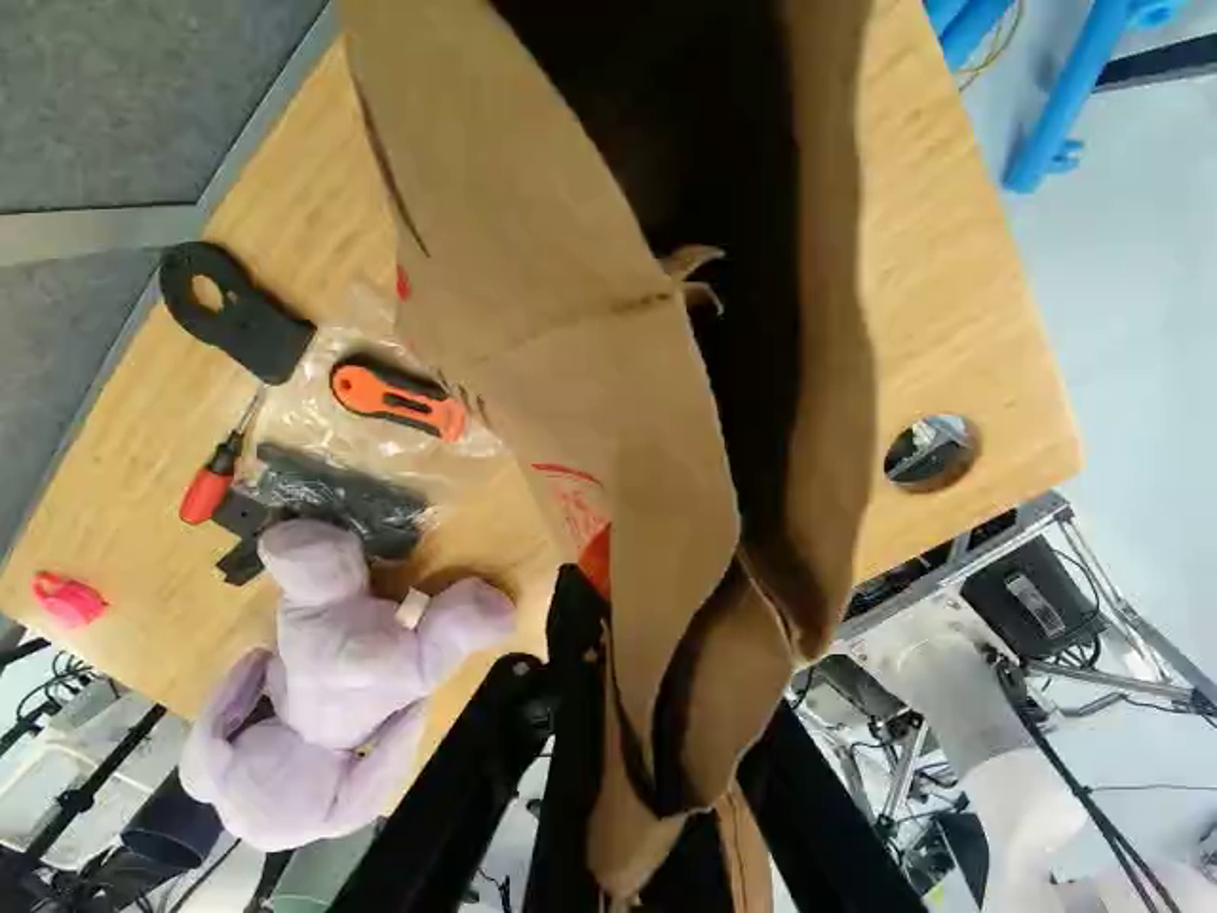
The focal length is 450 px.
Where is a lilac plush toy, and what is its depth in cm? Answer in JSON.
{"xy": [348, 679], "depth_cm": 37.5}
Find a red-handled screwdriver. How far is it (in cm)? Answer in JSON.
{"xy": [213, 480], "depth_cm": 39.4}
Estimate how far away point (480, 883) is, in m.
2.249
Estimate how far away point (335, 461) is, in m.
0.402
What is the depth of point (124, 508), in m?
0.436
